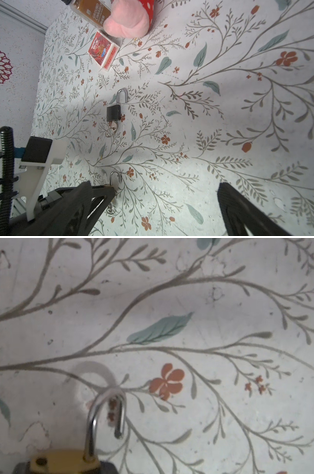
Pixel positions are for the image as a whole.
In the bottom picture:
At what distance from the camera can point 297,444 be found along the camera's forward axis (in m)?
0.171

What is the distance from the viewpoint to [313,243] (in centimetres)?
13.7

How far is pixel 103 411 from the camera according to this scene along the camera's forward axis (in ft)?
0.343

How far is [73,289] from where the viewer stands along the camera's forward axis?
0.085 m

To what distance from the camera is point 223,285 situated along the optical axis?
0.119 m

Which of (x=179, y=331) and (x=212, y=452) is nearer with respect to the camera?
(x=179, y=331)

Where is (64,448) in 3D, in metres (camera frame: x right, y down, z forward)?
(-0.037, 0.035, 0.099)

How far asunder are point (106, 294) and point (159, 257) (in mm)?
24

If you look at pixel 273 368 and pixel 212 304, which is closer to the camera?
pixel 212 304

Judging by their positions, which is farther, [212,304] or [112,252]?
[212,304]

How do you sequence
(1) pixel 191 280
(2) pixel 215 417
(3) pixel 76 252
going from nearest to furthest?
1. (3) pixel 76 252
2. (1) pixel 191 280
3. (2) pixel 215 417

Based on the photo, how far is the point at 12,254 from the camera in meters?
0.070

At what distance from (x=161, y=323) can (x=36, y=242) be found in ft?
0.185

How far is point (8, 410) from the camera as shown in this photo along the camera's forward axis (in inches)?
3.26

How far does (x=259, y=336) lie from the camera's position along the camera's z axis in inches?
5.37

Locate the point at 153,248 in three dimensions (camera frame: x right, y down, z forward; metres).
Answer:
(-0.002, -0.037, 0.097)

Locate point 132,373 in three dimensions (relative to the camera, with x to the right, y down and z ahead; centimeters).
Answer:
(-1.0, 0.7, 10.7)

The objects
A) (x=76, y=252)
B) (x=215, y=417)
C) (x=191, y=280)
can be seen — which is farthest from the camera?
(x=215, y=417)

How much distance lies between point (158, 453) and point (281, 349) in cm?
7.3

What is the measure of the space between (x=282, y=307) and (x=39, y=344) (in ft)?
0.358

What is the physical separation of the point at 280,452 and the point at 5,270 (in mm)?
160

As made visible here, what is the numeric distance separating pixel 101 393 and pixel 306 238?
0.353ft

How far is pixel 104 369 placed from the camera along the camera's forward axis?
0.326 ft
